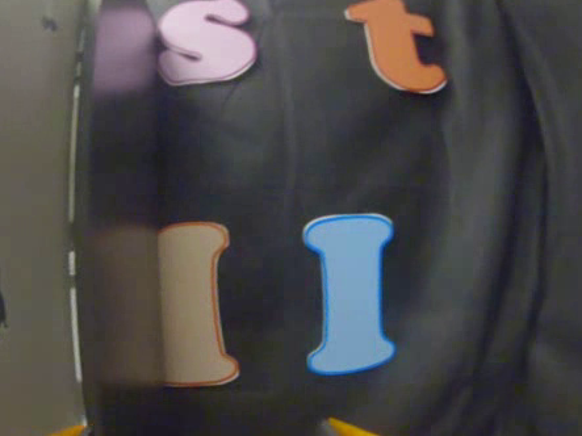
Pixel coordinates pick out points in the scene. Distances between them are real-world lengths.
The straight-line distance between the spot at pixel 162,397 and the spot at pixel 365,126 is 631 mm.
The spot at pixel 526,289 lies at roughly 734 mm from the camera.
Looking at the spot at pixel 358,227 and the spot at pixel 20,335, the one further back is the spot at pixel 358,227.
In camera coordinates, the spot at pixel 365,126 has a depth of 748 mm.
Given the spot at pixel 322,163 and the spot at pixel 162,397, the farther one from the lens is the spot at pixel 322,163.
